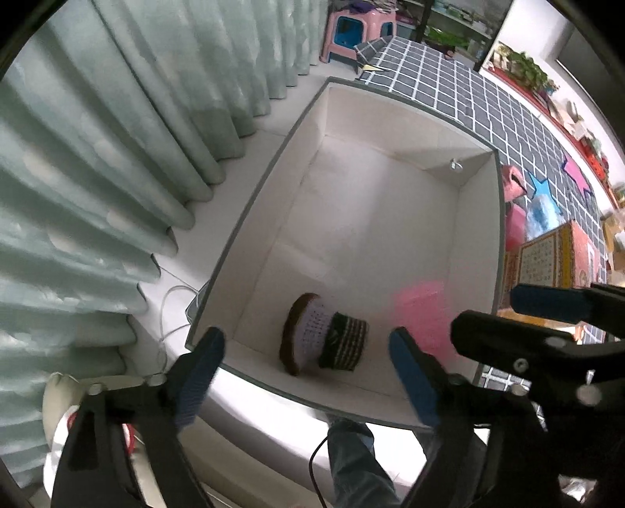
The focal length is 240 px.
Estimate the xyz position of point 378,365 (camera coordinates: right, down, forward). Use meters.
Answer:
(0.069, 0.097, 0.212)

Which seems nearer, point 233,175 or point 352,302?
point 352,302

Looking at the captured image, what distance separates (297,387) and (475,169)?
29.3 cm

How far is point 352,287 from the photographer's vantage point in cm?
23.4

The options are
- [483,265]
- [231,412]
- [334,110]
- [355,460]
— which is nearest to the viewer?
[483,265]

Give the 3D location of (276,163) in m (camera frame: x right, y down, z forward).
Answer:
(-0.022, -0.075, 0.165)

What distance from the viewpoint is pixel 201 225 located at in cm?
83.7

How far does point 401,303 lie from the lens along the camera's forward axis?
0.227 metres

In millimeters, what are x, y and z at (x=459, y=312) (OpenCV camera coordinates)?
(141, 43, 187)

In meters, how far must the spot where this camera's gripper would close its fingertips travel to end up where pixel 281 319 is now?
0.101

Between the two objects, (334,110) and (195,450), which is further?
(195,450)

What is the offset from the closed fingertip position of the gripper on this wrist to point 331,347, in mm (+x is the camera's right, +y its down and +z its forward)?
(19, 27, 44)

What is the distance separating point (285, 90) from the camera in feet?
3.102

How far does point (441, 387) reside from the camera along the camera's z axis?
2.60 inches

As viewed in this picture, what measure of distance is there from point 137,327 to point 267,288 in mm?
836

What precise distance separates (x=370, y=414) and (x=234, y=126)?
1010 mm

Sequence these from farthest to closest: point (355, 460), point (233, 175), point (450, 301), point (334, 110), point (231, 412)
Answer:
point (233, 175) > point (231, 412) > point (355, 460) > point (334, 110) > point (450, 301)

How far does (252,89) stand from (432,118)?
0.883 m

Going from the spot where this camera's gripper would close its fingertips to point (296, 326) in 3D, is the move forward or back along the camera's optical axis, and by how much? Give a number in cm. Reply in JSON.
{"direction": "forward", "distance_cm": 4.9}

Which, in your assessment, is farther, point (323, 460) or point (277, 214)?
point (323, 460)

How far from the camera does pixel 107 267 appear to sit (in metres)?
0.511

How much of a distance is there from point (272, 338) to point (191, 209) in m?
0.813

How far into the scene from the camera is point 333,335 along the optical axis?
7.00 inches

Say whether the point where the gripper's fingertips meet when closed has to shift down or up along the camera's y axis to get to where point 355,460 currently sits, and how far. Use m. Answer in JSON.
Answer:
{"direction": "down", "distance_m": 0.394}

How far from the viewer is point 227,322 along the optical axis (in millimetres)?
190

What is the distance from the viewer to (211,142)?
75.3cm

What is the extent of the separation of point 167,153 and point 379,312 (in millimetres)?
685
